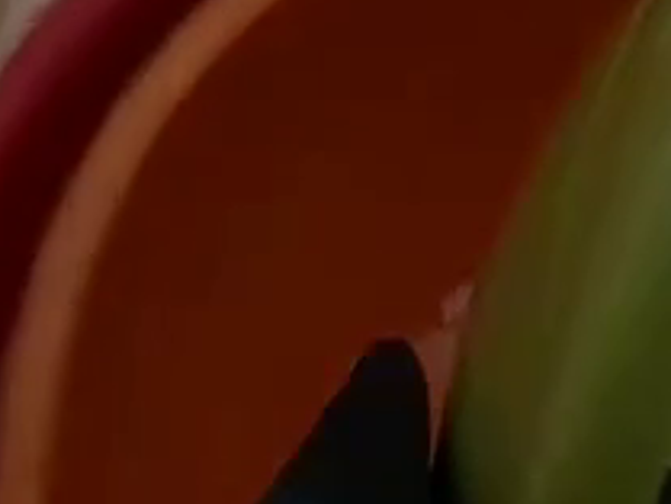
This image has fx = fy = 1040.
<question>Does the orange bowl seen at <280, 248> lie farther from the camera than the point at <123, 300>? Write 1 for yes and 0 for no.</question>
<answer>1</answer>
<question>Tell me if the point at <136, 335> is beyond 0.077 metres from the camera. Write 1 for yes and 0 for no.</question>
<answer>1</answer>
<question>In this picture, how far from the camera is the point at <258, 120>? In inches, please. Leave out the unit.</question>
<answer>6.1</answer>
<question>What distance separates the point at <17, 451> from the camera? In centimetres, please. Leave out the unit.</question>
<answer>12.6</answer>
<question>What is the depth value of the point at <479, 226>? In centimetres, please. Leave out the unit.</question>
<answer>19.1</answer>
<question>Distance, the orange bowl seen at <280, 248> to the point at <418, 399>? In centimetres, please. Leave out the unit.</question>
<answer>7.9</answer>
